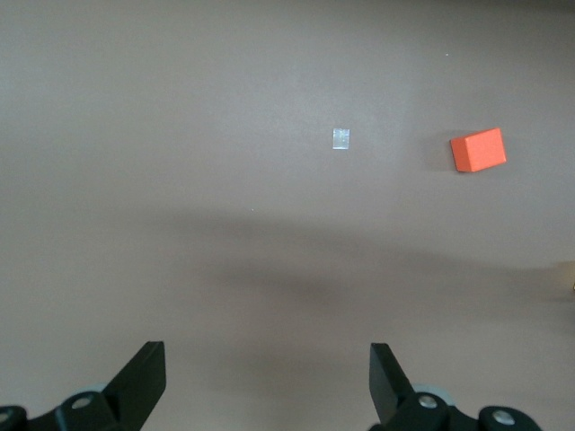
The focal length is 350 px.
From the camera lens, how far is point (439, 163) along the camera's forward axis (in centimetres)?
52.1

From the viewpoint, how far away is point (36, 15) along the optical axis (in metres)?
0.49

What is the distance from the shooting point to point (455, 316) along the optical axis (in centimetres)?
56.2

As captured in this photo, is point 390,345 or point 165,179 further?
point 390,345

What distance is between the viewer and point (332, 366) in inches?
22.83

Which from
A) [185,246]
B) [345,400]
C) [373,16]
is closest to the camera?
[373,16]

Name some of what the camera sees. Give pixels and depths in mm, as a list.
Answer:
- orange cube (476, 150): 476 mm

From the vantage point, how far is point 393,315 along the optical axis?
22.18 inches

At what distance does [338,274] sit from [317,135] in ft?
0.72

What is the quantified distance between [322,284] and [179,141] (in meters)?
0.31

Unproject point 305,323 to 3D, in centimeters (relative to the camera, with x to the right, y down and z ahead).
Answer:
(2.5, 17.0, 56.8)

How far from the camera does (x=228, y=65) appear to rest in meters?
0.50

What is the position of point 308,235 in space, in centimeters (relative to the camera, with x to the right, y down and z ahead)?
(2.8, 2.5, 54.3)

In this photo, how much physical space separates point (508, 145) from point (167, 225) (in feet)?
1.75

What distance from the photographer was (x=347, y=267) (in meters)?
0.55

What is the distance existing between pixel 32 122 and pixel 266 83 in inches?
14.09

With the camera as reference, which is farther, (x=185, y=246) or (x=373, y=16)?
(x=185, y=246)

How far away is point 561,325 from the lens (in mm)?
562
